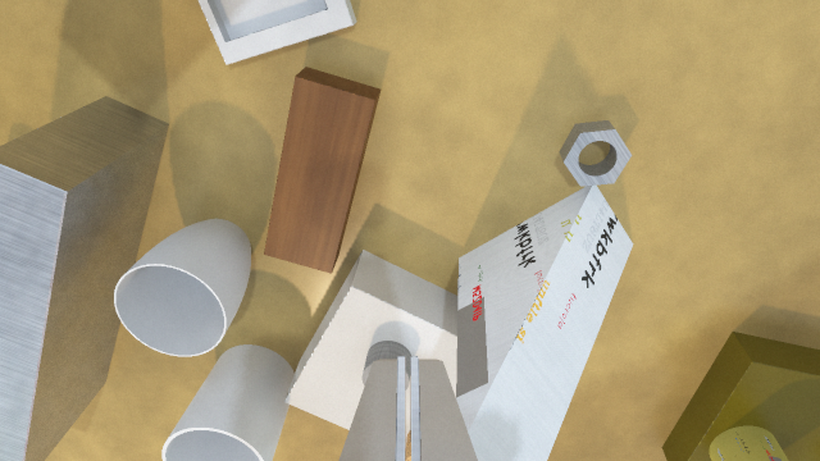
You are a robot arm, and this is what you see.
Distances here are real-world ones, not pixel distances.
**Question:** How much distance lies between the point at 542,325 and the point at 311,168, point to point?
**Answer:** Approximately 0.15 meters.

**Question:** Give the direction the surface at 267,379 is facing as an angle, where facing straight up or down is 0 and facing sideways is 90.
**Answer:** Approximately 88 degrees.

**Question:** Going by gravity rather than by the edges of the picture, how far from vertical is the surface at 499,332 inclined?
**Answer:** Approximately 0 degrees.

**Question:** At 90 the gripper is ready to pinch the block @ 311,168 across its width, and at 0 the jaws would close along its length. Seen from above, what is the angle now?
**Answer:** Approximately 74 degrees.

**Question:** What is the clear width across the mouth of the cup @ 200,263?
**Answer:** Approximately 0.06 meters.

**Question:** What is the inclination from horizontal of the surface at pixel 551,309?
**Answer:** Approximately 58 degrees.

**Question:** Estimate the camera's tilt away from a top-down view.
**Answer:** Approximately 29 degrees.

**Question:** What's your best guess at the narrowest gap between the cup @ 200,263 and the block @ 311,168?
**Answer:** Approximately 0.01 meters.

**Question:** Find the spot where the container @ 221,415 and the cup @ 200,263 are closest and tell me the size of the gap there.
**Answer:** Approximately 0.05 meters.

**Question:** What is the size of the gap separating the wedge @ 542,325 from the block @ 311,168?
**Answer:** Approximately 0.08 meters.

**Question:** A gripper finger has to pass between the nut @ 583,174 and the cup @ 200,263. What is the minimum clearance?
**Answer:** Approximately 0.20 meters.

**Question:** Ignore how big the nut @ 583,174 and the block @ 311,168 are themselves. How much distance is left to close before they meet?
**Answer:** Approximately 0.11 meters.

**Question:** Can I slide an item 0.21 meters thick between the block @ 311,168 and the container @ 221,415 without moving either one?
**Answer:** Nope.

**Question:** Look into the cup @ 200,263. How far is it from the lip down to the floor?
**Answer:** Approximately 0.07 meters.

